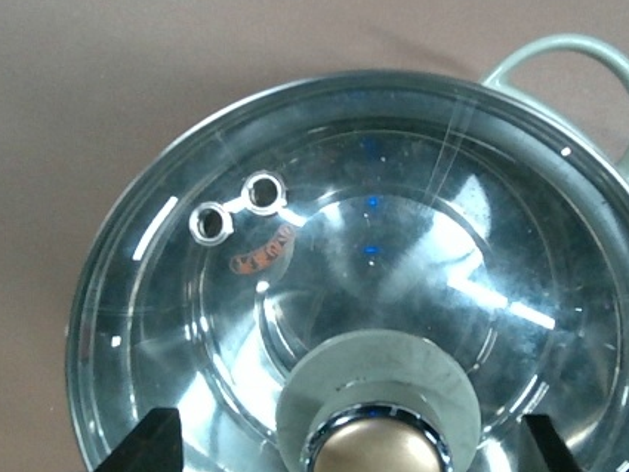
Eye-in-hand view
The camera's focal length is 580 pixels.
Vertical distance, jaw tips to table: 19cm
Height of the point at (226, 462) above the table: 13cm
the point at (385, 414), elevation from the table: 20cm
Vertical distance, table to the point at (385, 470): 20cm
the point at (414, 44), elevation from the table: 0cm
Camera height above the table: 34cm
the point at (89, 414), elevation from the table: 14cm
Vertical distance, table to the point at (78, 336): 14cm
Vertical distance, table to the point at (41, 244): 0cm
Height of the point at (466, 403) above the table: 17cm
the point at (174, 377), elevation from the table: 12cm
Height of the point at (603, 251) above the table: 13cm
